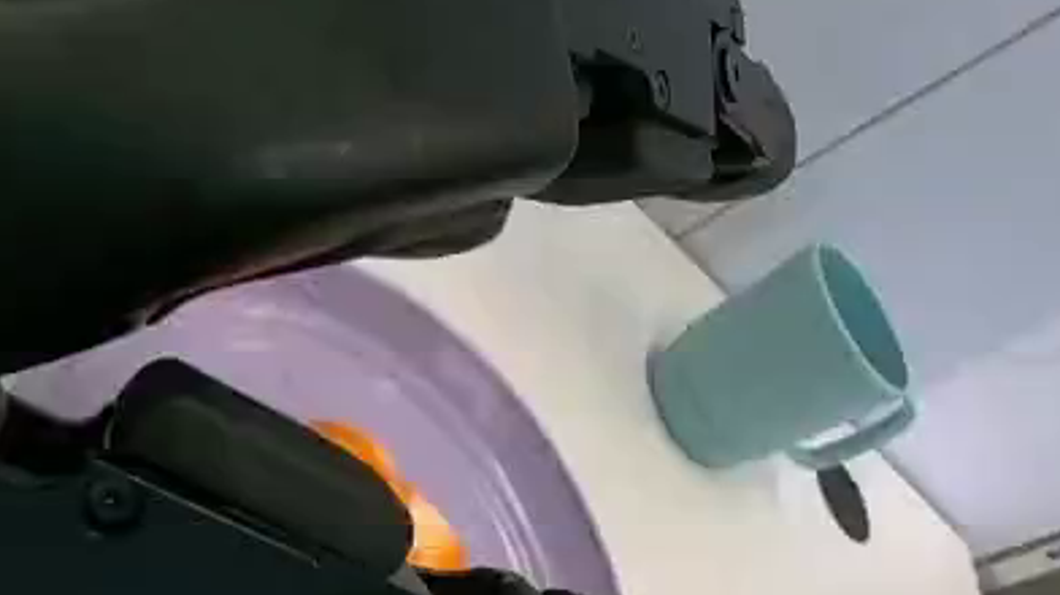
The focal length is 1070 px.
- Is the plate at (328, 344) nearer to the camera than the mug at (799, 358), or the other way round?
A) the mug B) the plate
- B
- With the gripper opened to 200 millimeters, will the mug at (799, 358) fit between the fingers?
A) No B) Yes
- B
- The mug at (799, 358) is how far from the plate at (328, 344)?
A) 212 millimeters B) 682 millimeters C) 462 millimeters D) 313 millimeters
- A
